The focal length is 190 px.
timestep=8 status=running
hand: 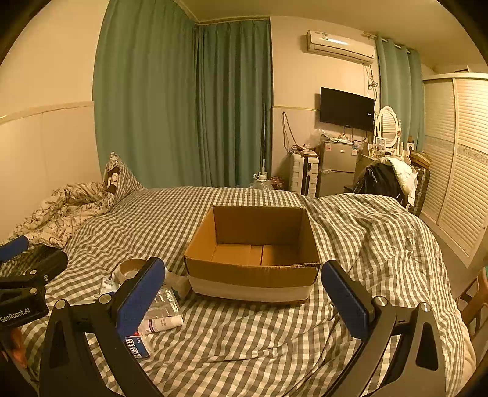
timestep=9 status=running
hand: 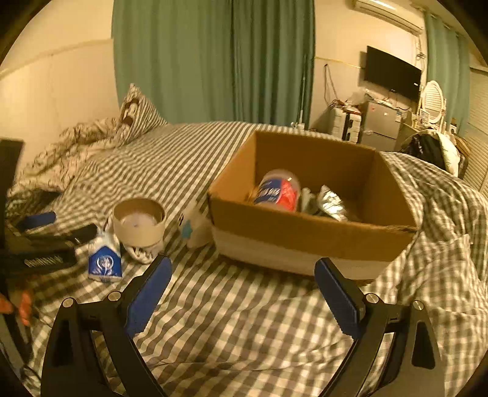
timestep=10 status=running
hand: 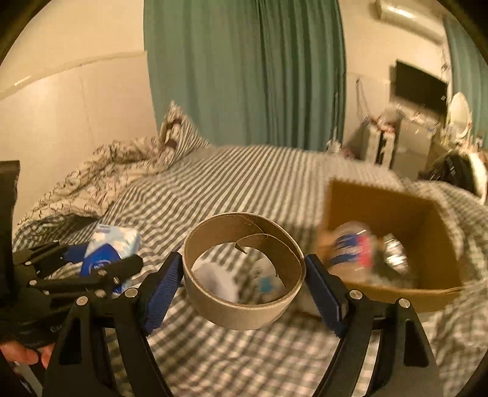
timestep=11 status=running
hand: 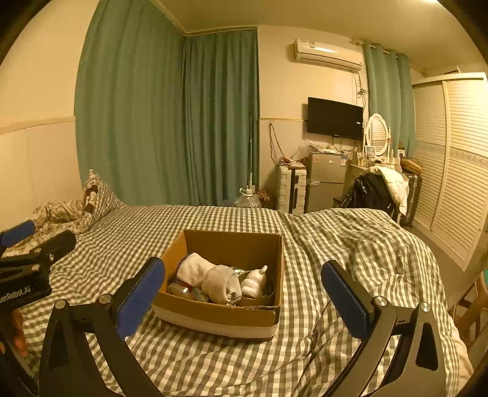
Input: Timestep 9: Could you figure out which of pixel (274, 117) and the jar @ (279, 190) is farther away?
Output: I think pixel (274, 117).
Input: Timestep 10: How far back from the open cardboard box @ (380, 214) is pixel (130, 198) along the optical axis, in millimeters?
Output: About 145 mm.
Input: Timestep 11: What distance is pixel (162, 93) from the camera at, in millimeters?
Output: Somewhere near 1515 mm.
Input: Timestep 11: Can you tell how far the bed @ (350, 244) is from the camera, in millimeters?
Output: Roughly 445 mm.
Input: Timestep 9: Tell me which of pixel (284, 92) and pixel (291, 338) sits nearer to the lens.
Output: Pixel (291, 338) is closer.
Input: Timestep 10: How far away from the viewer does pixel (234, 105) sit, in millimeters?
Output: 1354 mm, roughly.
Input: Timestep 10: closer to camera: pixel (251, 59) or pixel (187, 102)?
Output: Pixel (187, 102), I think.
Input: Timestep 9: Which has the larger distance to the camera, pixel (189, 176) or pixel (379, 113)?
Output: I'd go with pixel (379, 113).
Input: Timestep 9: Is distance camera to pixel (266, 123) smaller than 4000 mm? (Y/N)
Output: Y
